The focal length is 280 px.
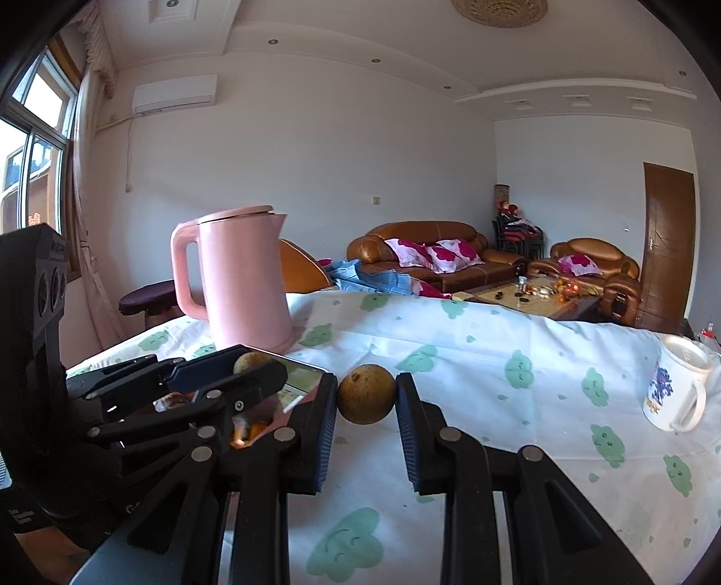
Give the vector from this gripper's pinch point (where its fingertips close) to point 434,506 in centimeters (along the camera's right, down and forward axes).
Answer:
(5.4, 11.6, 4.0)

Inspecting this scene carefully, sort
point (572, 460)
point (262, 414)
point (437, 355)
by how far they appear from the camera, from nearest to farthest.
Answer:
point (262, 414) < point (572, 460) < point (437, 355)

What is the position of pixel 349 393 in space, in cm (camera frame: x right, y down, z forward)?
(-0.6, 3.3, 10.7)

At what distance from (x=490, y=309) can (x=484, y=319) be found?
0.022m

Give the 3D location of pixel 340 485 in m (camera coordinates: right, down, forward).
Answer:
(-0.019, 0.146, 0.195)

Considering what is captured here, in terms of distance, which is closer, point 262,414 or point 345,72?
point 262,414

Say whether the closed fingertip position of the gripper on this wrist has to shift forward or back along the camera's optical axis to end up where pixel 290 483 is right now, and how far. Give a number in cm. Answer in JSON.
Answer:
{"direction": "back", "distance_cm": 6.5}

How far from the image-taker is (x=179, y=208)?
185.5 cm

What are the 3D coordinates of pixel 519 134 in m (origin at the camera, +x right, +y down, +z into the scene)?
(2.530, -2.862, 3.299)

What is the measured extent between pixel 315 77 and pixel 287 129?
74.3 centimetres

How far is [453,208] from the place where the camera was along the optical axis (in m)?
3.525

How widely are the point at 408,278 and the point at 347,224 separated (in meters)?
1.397

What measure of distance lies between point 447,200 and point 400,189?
818mm

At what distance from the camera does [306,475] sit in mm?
65

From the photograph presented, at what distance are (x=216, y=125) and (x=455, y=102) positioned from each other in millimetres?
3318

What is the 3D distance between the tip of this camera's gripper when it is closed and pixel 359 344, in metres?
0.299

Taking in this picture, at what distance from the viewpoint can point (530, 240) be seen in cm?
334.6

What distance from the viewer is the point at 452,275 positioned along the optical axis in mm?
2493

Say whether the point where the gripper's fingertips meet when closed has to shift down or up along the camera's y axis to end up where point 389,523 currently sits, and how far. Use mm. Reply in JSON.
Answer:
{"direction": "down", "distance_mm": 121}

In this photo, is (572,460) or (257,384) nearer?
(257,384)

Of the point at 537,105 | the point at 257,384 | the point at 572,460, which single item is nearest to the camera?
the point at 257,384

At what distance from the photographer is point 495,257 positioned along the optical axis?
124.41 inches

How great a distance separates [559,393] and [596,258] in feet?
11.653

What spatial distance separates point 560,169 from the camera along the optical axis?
293.8 cm

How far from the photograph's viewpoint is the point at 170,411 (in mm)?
87

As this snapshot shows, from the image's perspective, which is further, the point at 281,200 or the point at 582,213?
the point at 582,213

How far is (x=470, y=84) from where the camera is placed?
2.580 metres
